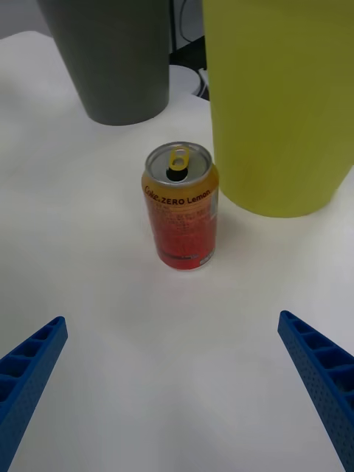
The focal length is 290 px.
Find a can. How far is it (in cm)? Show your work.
Position in the image: (180, 207)
Endpoints: (147, 206), (217, 206)
Size in the image = 217 - 147 = 70 px
True size ≈ 6.0 cm
Distance = focal length * true size / size in the image = 290 * 6.0 / 70 = 24.9 cm
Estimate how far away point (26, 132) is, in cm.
51.7
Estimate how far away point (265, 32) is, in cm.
19.8
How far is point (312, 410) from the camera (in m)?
0.223
